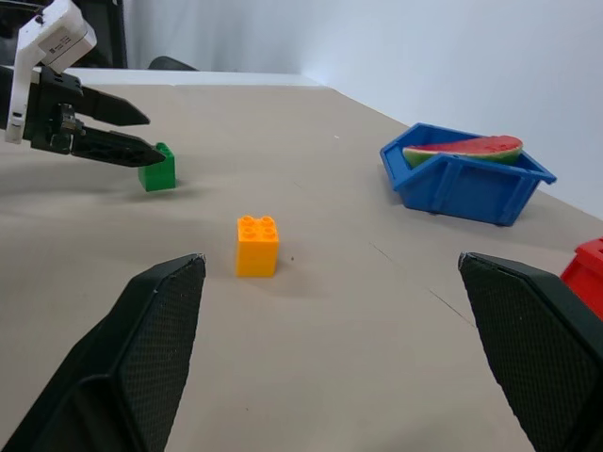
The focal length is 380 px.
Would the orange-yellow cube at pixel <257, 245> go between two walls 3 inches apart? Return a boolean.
true

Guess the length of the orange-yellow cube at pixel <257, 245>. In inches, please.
approx. 1.9 inches

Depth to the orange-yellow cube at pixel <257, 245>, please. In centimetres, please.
approx. 28.4 centimetres

